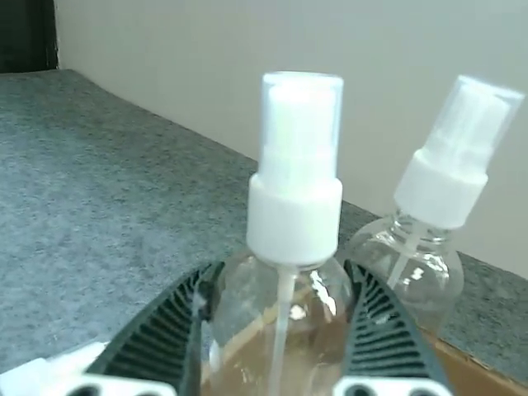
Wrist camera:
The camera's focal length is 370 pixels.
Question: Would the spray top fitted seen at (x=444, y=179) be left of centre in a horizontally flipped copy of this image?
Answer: yes

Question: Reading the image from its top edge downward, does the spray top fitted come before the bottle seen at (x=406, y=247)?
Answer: yes

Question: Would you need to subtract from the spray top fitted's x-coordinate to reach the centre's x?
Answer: yes

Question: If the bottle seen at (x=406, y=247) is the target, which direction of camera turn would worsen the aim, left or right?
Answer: left

